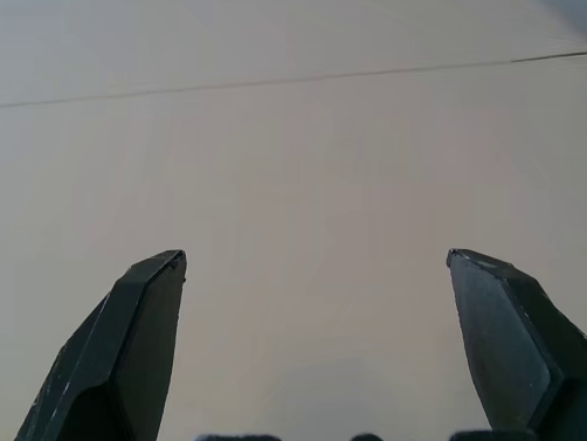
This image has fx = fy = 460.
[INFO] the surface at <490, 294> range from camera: 10.1 centimeters
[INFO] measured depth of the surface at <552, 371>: 7.7 centimeters
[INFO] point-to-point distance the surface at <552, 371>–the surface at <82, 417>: 7.5 centimeters
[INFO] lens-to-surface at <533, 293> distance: 9.3 centimeters
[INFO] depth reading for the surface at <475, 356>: 10.7 centimeters
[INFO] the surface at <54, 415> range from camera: 6.2 centimeters
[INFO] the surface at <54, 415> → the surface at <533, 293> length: 8.9 centimeters
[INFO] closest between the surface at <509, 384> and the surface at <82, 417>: the surface at <82, 417>
